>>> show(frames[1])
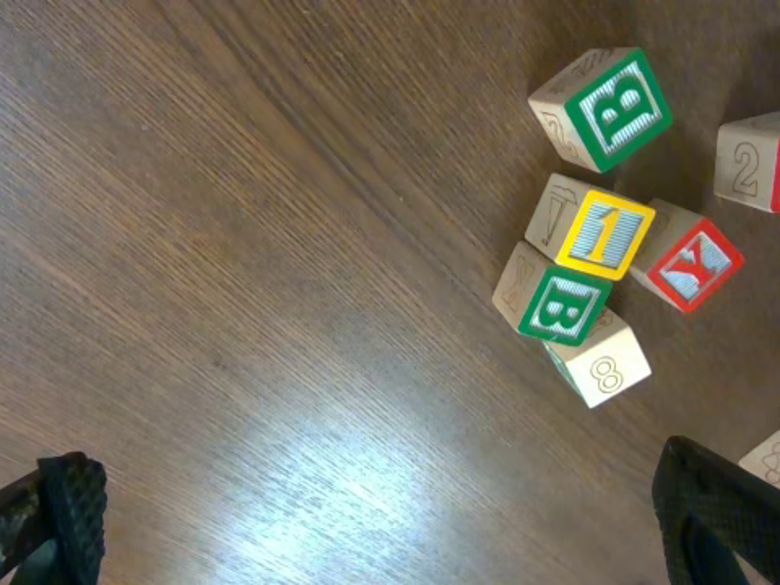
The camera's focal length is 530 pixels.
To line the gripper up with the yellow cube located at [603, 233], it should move 3.5 inches to the right and 0.3 inches up.
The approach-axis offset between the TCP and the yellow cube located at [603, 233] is 4.5 inches.
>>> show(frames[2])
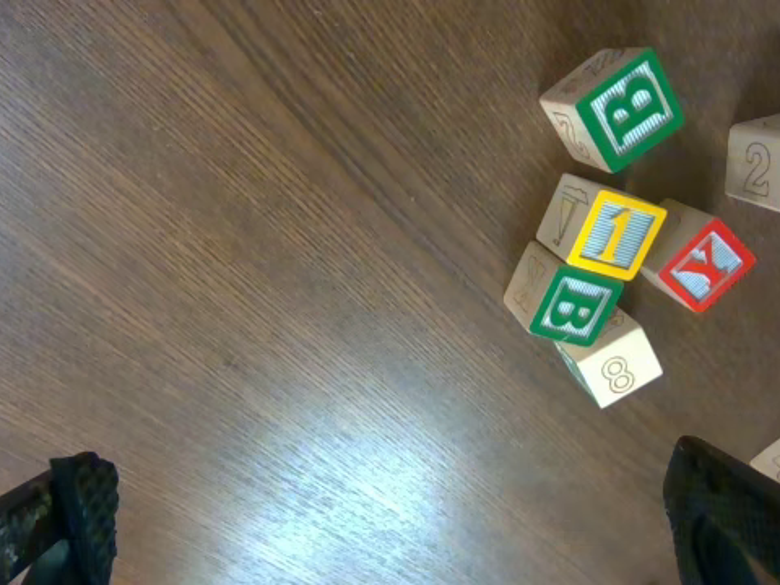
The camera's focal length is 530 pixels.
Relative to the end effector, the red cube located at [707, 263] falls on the right.
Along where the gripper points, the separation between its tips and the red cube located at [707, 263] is 4.6 inches.
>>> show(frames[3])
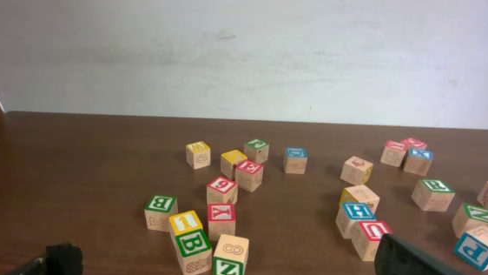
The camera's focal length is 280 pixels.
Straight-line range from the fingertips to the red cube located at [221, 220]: 8.5 inches.
